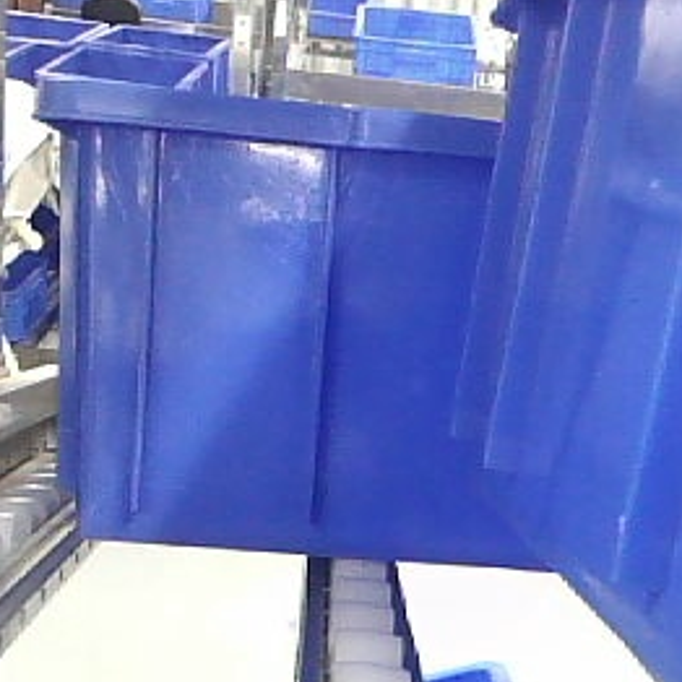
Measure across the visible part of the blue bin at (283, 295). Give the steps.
Real span ~ 17.6 cm
Endpoints: (270, 101), (300, 550)
Span in the image = sqrt((300 - 270)**2 + (550 - 101)**2) = 450 px
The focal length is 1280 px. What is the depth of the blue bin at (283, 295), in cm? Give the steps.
Distance = focal length * real span / span in the image = 1280 * 17.6 / 450 = 50.1 cm
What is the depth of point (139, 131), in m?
0.486
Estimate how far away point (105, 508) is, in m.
0.518
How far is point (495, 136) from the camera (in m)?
0.484
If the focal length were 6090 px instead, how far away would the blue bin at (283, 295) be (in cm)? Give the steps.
Distance = focal length * real span / span in the image = 6090 * 17.6 / 450 = 238.2 cm
